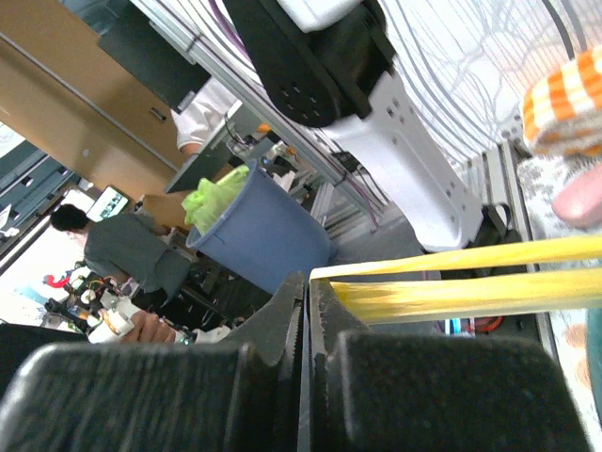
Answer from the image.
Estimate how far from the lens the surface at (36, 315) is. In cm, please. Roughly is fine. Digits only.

359

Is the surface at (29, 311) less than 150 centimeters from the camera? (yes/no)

No

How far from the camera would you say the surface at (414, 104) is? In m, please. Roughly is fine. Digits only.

0.67

